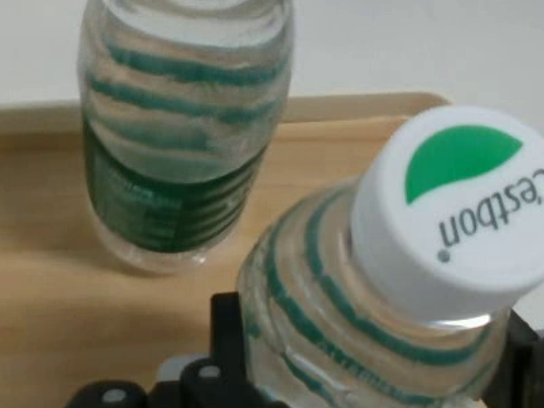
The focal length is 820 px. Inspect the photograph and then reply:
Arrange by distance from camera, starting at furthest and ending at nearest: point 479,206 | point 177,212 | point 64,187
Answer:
1. point 64,187
2. point 177,212
3. point 479,206

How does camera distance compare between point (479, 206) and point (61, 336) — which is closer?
point (479, 206)

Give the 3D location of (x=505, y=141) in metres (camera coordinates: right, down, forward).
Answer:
(0.038, -0.010, 0.137)

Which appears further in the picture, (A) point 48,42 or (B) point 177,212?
(A) point 48,42

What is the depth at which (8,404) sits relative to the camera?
31.5 centimetres

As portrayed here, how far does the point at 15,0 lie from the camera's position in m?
0.379

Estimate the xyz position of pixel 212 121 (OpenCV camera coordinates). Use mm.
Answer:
(-16, -22, 222)

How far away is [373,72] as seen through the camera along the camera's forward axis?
1.332 ft

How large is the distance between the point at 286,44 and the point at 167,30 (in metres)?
0.038

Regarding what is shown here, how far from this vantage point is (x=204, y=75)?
0.207m

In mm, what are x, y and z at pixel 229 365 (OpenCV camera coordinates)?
(-7, 29, 144)

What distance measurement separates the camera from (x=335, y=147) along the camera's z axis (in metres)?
0.388

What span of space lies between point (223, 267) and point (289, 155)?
6.4 centimetres

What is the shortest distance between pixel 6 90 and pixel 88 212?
68 millimetres

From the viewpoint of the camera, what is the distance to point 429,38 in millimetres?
419

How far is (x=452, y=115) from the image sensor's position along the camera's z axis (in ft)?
0.452

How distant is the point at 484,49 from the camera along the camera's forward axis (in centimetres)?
42.4

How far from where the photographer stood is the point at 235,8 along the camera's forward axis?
7.60 inches

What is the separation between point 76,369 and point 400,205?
230 mm

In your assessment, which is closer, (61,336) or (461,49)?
(61,336)

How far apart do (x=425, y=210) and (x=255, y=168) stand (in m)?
0.152

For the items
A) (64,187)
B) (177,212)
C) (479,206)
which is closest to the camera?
(479,206)

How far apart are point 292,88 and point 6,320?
0.169 m
